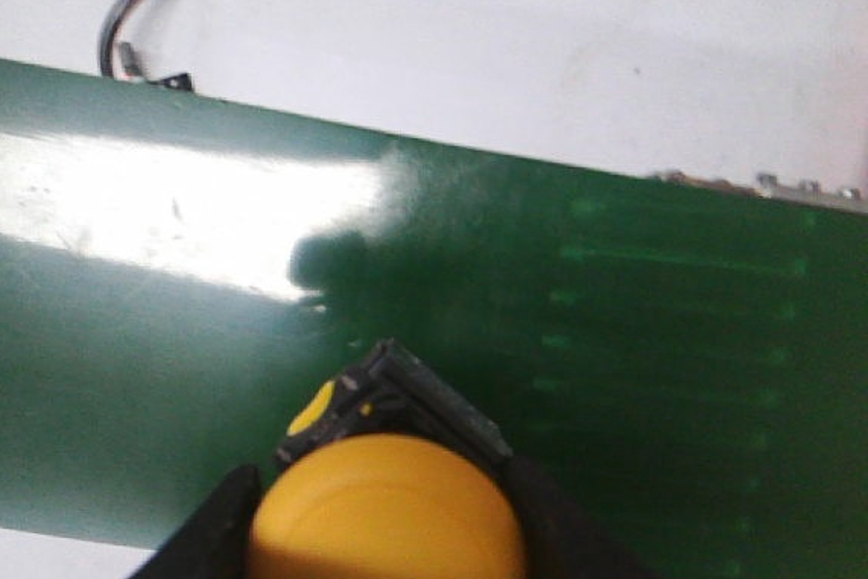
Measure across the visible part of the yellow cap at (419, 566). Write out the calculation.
Actual span ≈ 3.5 cm
Opposite edges: (248, 566), (525, 566)
Span in the image = 525 − 248 = 277 px
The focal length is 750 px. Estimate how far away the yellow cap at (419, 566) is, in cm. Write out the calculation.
Distance from the camera = focal length × actual span / span in the image = 750 × 3.5 / 277 = 9.5 cm
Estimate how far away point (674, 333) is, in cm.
24.6
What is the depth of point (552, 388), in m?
0.25
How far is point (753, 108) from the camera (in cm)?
31.3
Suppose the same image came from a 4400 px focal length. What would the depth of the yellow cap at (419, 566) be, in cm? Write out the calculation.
Distance from the camera = focal length × actual span / span in the image = 4400 × 3.5 / 277 = 55.6 cm
